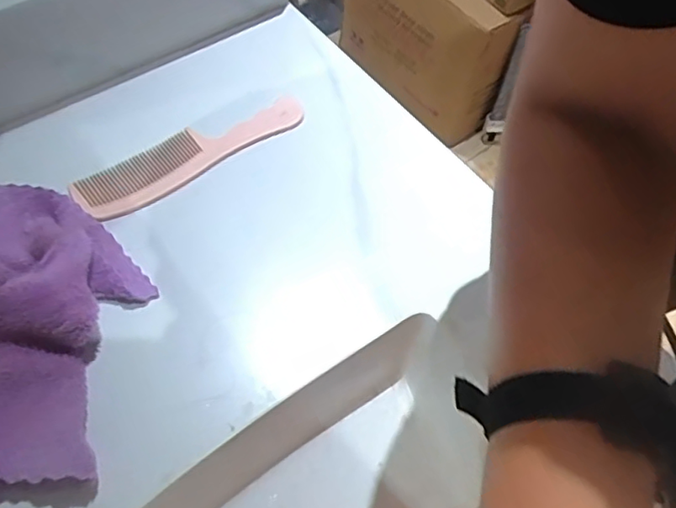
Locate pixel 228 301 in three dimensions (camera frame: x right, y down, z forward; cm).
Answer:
(-8.4, 3.6, 45.5)

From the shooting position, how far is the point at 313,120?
1.809ft

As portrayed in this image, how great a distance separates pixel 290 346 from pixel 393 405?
0.375ft

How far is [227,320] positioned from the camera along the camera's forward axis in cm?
44.8

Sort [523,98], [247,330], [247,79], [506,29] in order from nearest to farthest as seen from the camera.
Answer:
[523,98] < [247,330] < [247,79] < [506,29]

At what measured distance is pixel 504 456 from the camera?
254 millimetres

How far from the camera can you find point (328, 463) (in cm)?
47.3

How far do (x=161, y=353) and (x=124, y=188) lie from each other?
0.493 ft

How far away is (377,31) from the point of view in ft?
4.93

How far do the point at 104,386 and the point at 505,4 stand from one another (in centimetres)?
119.2

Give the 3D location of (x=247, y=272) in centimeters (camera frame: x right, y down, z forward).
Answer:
(-7.3, 1.5, 47.9)

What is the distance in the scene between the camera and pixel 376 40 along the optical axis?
4.943ft

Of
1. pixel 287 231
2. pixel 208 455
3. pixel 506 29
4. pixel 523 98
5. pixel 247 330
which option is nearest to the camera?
pixel 523 98

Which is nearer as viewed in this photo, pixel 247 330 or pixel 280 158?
pixel 247 330

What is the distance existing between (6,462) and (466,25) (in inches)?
50.80

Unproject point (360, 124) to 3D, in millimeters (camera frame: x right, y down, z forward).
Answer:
(21, -122, 563)

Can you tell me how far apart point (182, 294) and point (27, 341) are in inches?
4.29

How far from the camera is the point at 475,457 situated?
499 millimetres

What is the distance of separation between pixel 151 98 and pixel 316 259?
0.23 m

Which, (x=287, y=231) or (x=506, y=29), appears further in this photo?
(x=506, y=29)

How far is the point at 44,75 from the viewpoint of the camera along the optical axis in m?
0.52

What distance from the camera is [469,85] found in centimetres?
142.1
